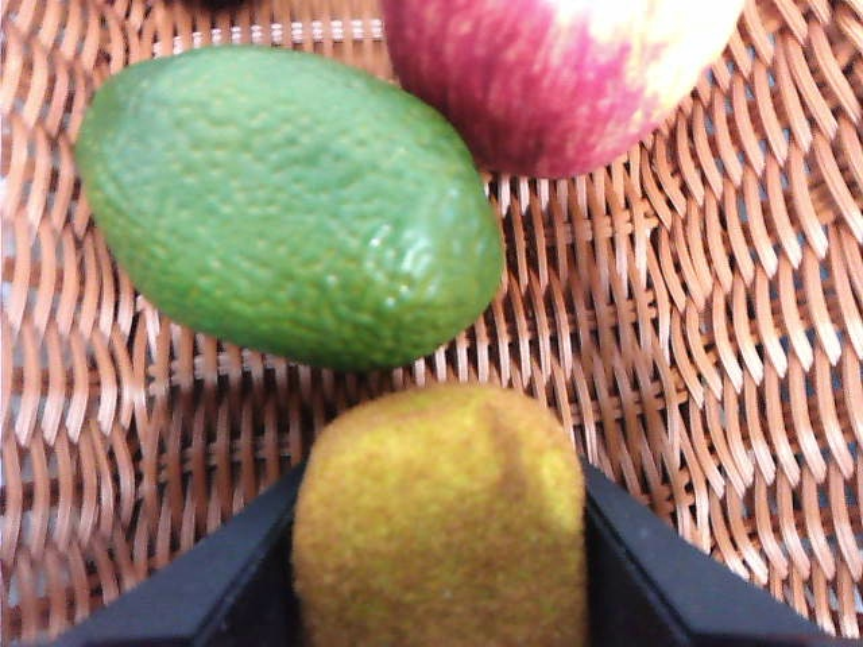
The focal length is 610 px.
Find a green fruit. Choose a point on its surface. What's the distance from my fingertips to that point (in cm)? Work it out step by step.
Where the fingertips would meet: at (446, 471), depth ~ 12.3 cm
Green fruit: at (286, 201), depth ~ 10.3 cm
Ahead = object depth - fingertip depth = 10.3 - 12.3 = -2.0 cm
Right of the fingertips ~ -2.7 cm
Down from the fingertips ~ -5.0 cm
Straight-line distance = sqrt(ahead**2 + right**2 + down**2) = sqrt((-2.0)**2 + (-2.7)**2 + (-5.0)**2) = 6.0 cm
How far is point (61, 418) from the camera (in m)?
0.127
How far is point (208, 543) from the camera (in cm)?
8.8
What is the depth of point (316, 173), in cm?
10.3
